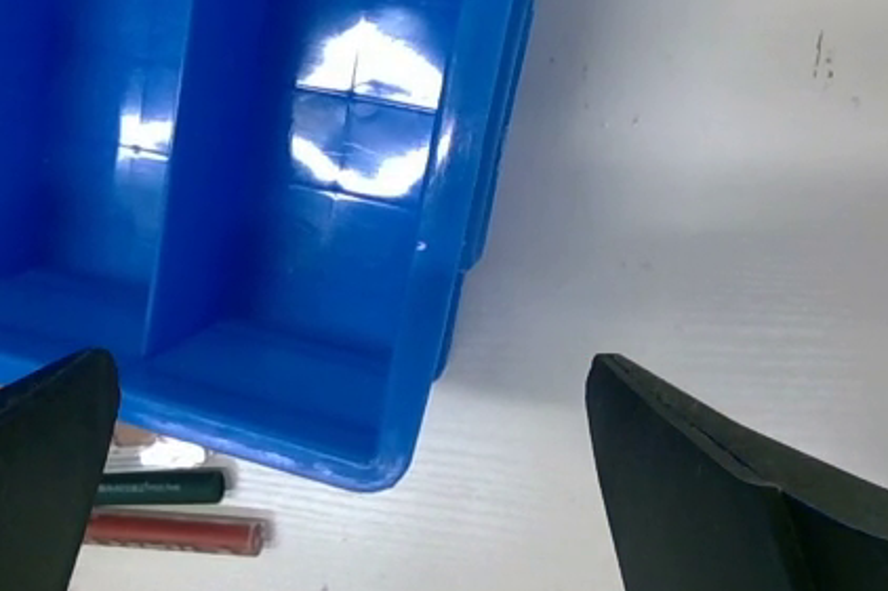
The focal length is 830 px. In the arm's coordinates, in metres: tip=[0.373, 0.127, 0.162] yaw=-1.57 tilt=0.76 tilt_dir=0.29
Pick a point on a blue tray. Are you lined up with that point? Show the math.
Blue tray: pixel (190, 17)
Going straight down, the gripper lands at: (426, 303)
Offset right in the picture ≈ -0.074 m
Offset up in the picture ≈ 0.076 m
Picture right, in the arm's axes = (cos(yaw), sin(yaw)) = (cos(-1.57), sin(-1.57)) = (0.001, -1.000)
Picture up, in the arm's axes = (-sin(yaw), cos(yaw)) = (1.000, 0.001)
Move = offset right × picture right + offset up × picture up = -0.074 × (0.001, -1.000) + 0.076 × (1.000, 0.001) = (0.076, 0.074) m
Target = tip + move = (0.373, 0.127) + (0.076, 0.074) = (0.449, 0.201) m
Distance to move = √(0.076² + 0.074²) = 0.106 m
Lined up (within 0.02 m)? 0.106 ≥ 0.02, so no
